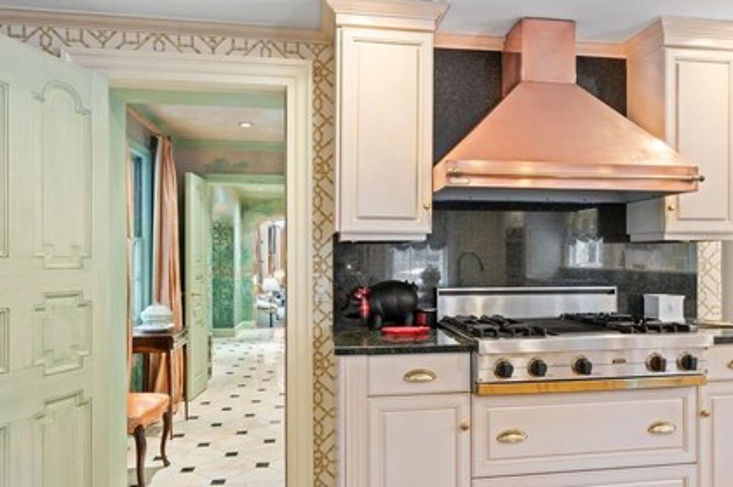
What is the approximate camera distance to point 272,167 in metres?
5.99

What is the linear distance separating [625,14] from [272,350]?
647 cm

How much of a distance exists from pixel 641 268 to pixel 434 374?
1.49m

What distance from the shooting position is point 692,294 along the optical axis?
2780 mm

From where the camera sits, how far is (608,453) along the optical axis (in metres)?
2.02

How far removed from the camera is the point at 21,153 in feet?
6.99

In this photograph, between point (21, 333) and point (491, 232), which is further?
point (491, 232)

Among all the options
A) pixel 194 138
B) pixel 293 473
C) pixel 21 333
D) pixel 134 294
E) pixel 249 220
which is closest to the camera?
pixel 21 333

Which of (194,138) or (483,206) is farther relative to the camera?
(194,138)

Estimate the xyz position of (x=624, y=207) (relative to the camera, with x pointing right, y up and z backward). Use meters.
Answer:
(1.40, 0.19, -2.78)

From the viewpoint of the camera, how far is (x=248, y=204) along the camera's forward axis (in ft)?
31.6

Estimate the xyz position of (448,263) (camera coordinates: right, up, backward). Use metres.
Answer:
(0.42, -0.10, -2.67)

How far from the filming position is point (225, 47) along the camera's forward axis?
2.65 meters

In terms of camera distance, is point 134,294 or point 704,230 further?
point 134,294

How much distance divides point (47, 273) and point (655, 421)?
8.22 feet

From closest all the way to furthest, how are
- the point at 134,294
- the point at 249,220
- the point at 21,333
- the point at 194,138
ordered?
the point at 21,333
the point at 134,294
the point at 194,138
the point at 249,220

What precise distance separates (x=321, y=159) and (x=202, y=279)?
3.30 metres

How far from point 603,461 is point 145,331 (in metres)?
3.13

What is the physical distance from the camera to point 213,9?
2.46 meters

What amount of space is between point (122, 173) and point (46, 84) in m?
0.64

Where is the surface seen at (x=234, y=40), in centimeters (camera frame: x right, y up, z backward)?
(-63, 98, -265)

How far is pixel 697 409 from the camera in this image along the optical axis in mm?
2067

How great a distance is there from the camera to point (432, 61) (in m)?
2.49
